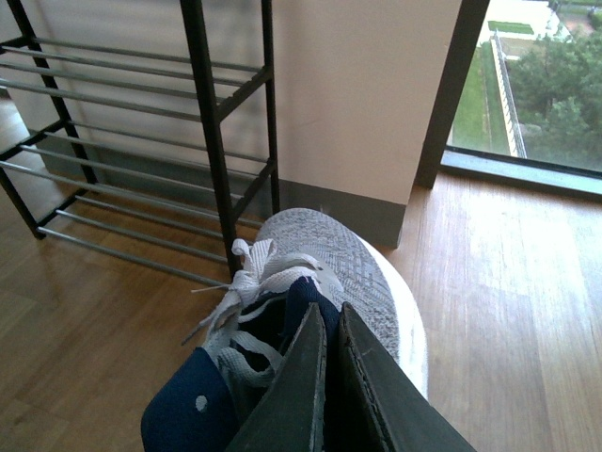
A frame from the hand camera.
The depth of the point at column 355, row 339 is 8.0 cm.
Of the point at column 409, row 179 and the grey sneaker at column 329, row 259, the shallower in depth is the grey sneaker at column 329, row 259.
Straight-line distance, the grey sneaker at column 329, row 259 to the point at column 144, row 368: 61.9 cm.
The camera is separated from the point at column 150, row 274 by 85.0 cm.
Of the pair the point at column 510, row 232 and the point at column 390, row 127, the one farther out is the point at column 510, row 232.
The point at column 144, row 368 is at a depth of 65.2 cm.
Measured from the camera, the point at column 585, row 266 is 80.5 cm away.
